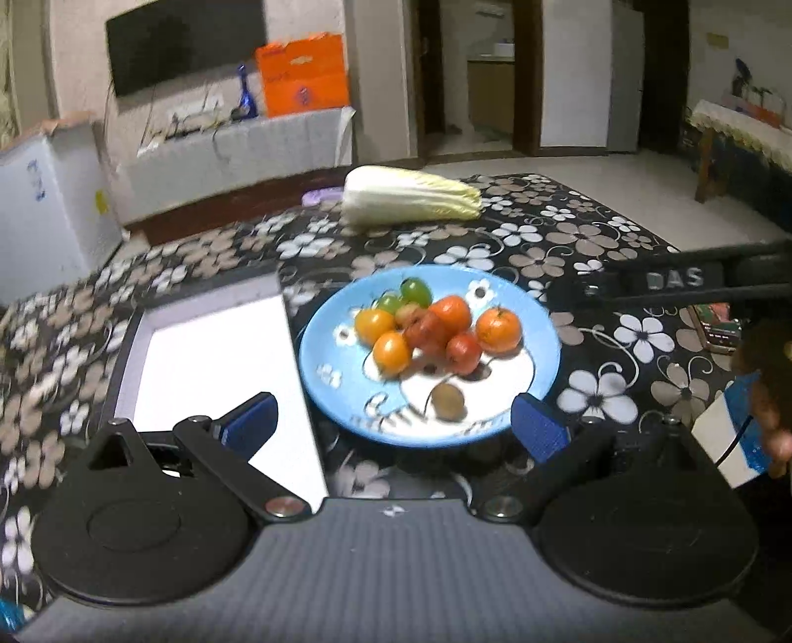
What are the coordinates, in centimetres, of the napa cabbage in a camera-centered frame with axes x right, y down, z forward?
2.2, -16.3, 49.1
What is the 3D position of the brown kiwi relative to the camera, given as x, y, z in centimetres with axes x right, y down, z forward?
3.5, 6.2, 24.5
